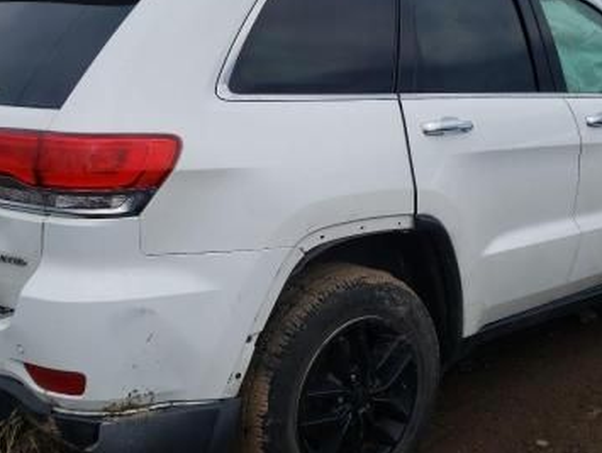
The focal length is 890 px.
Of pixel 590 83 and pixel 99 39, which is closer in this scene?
pixel 99 39

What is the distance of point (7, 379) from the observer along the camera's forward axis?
7.92 feet

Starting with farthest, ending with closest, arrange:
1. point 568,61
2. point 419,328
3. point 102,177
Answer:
point 568,61 → point 419,328 → point 102,177

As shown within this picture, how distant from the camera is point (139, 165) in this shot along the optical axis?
225cm

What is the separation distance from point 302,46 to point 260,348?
3.04 ft

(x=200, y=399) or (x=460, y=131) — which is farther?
(x=460, y=131)

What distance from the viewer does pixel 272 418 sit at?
2.57m

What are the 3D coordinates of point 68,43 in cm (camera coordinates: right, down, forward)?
(-65, -52, 251)

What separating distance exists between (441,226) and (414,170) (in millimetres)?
239

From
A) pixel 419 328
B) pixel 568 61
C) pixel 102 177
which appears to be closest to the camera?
pixel 102 177

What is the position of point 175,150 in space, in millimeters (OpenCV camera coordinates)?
(-324, -197, 2299)

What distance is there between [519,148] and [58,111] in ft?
5.59

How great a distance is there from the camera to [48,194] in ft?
7.43

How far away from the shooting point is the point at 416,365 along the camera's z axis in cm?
300

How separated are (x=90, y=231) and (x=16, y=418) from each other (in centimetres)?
65

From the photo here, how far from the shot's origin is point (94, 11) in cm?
255

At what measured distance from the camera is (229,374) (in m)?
2.45

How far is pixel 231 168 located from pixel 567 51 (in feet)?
6.36

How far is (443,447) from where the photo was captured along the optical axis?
11.1 ft

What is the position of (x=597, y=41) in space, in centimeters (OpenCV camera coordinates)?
(132, -82, 393)

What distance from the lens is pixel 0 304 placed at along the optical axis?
2446mm

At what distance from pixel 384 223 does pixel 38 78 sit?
1107 mm

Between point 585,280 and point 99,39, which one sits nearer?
point 99,39
